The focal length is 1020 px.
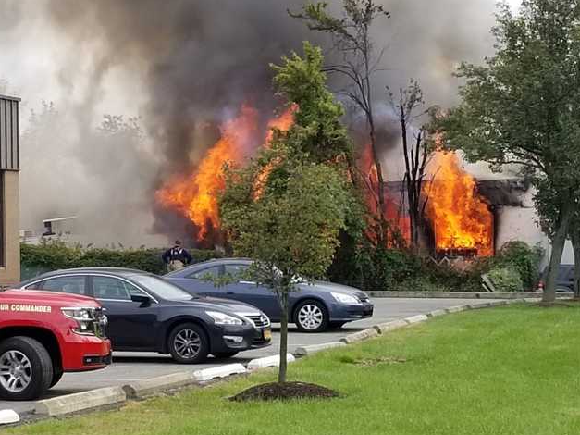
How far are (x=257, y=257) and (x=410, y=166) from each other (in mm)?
30530

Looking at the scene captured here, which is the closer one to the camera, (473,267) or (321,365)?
(321,365)

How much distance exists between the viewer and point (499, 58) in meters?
25.9

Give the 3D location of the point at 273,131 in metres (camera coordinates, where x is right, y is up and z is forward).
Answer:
(-0.58, 2.97, 35.35)

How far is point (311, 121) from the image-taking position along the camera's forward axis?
34.5 meters

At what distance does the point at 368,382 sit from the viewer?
416 inches

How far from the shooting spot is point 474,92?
26.2m

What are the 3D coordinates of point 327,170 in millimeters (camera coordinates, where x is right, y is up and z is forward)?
(366, 462, 10061)

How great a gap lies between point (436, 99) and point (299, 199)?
104 ft

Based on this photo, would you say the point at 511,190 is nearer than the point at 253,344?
No

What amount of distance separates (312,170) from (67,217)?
36805 millimetres

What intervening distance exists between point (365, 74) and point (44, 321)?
100 ft

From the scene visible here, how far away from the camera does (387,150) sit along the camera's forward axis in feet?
135

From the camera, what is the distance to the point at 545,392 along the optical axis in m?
9.87

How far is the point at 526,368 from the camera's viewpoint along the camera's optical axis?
1181 cm

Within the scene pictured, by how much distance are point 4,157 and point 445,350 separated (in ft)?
66.4

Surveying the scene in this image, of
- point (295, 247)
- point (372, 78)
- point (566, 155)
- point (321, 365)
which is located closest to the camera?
point (295, 247)

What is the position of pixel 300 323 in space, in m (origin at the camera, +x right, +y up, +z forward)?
(0.19, -1.94, 18.59)

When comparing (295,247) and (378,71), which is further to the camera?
(378,71)

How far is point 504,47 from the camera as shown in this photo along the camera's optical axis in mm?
26211

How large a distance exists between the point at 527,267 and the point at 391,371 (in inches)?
913

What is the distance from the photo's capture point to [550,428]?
26.0 ft

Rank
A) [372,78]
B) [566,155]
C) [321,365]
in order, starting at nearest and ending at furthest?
[321,365]
[566,155]
[372,78]
